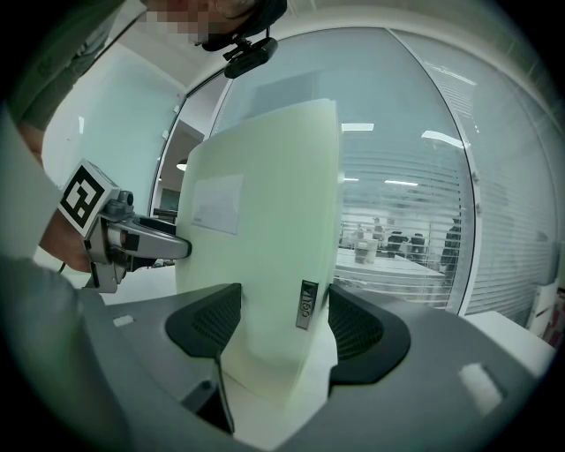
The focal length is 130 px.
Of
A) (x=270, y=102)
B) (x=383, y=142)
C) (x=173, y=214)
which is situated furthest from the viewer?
(x=173, y=214)

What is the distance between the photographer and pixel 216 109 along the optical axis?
22.22 inches

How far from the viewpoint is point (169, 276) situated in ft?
1.10

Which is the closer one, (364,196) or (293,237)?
(293,237)

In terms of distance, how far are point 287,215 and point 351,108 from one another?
54.0cm

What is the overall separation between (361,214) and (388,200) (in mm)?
88

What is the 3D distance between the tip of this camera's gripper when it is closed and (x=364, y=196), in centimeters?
36.5

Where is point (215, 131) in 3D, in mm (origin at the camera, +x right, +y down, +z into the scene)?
(-350, -473, 557)

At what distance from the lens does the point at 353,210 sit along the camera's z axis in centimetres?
36.3

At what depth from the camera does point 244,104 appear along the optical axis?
52.1 cm

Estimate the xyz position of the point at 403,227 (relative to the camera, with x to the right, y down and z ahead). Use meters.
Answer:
(0.336, 0.012, 0.301)

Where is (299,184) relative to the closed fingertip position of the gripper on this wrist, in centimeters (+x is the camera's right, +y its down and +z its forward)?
(1.7, -7.8, -2.2)

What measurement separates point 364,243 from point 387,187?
175 millimetres

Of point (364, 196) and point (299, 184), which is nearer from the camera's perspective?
point (299, 184)

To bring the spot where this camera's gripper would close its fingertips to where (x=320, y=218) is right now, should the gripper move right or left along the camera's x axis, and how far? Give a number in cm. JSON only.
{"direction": "right", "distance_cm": 2.9}

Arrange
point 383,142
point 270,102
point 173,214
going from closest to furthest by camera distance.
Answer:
point 383,142 → point 270,102 → point 173,214

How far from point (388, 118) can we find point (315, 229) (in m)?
0.54

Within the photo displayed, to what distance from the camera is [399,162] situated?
0.30 m

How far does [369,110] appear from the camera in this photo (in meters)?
0.33

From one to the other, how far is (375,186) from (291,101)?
474 millimetres

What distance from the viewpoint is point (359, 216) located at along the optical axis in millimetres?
356

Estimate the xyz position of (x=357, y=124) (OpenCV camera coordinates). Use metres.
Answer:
(0.244, -0.328, 0.350)

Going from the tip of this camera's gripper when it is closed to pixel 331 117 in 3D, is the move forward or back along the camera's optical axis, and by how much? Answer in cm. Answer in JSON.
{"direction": "back", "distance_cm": 2.9}

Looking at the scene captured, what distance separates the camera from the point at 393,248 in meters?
0.32

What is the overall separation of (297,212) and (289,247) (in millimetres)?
24

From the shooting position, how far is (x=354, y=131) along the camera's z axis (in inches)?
13.98
